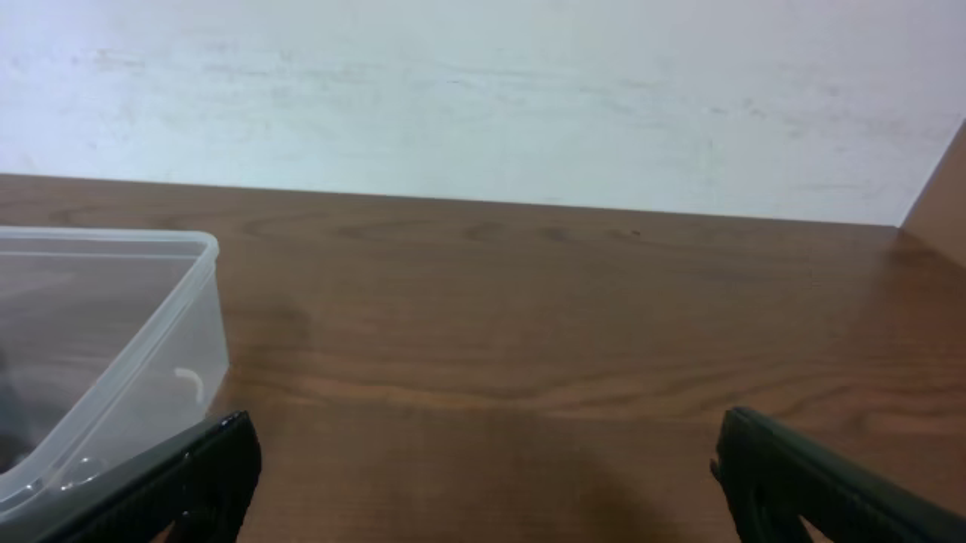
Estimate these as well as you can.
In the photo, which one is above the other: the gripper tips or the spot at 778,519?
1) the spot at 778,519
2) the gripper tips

2)

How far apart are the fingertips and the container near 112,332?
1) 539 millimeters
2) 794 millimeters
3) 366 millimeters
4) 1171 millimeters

3)

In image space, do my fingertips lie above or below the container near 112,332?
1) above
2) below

2)

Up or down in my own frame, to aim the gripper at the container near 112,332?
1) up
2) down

2)

